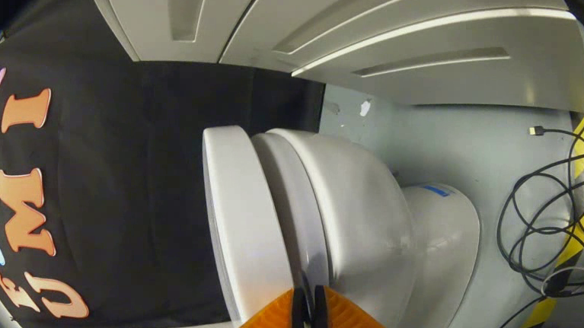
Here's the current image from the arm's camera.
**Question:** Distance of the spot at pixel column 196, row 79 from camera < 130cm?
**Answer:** Yep.

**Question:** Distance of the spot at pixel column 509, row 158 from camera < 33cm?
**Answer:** Yep.

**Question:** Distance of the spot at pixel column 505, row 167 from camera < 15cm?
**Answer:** Nope.

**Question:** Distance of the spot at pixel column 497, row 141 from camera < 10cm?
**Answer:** Nope.

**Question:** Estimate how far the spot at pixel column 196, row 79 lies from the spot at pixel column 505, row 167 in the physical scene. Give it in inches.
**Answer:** Approx. 26.6in.

